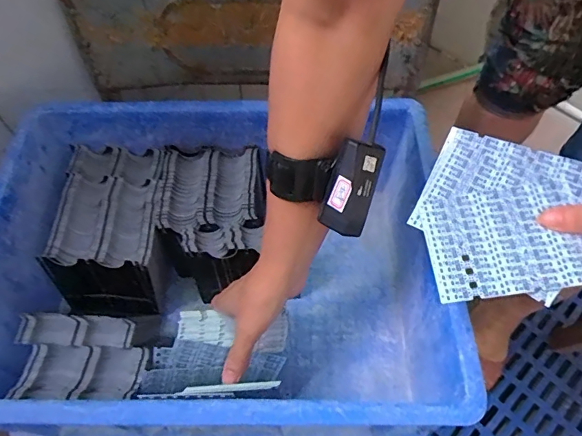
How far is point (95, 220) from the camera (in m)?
0.522
